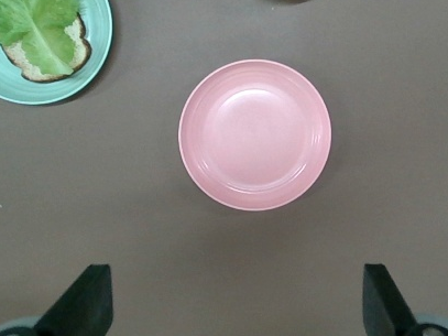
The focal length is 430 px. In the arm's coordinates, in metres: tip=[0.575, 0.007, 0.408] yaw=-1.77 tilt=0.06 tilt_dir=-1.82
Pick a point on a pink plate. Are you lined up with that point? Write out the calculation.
Pink plate: pixel (255, 121)
Spot straight below the gripper: (240, 132)
Gap right in the picture ≈ 0.020 m
Gap up in the picture ≈ 0.013 m
Picture right, in the arm's axes = (cos(yaw), sin(yaw)) = (cos(-1.77), sin(-1.77)) = (-0.198, -0.980)
Picture up, in the arm's axes = (-sin(yaw), cos(yaw)) = (0.980, -0.198)
Move = gap right * picture right + gap up * picture up = 0.020 * (-0.198, -0.980) + 0.013 * (0.980, -0.198) = (0.009, -0.022) m
Goal = tip + move = (0.575, 0.007) + (0.009, -0.022) = (0.584, -0.015) m
Length of the move = sqrt(0.009^2 + (-0.022)^2) = 0.024 m
Lined up (within 0.02 m)? 0.024 >= 0.02, so no
